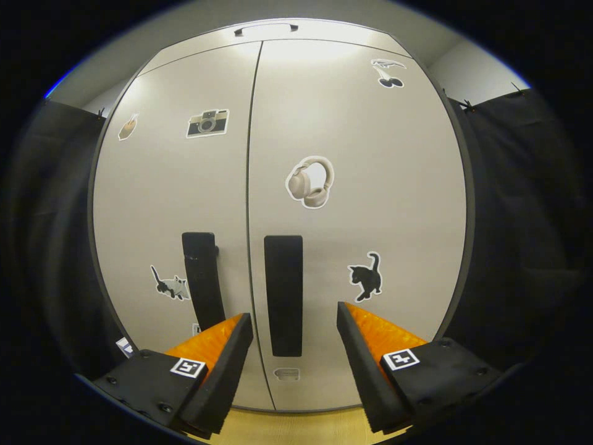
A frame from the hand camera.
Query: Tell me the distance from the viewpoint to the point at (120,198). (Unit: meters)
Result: About 0.207 meters.
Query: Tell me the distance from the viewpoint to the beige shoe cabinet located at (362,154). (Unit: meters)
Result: About 0.215 meters.
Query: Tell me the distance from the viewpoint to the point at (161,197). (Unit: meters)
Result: About 0.218 meters.
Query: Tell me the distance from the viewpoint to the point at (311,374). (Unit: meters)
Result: About 0.225 meters.
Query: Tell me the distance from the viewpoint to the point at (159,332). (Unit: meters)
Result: About 0.220 meters.
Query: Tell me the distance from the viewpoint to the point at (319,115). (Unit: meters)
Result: About 0.215 meters.
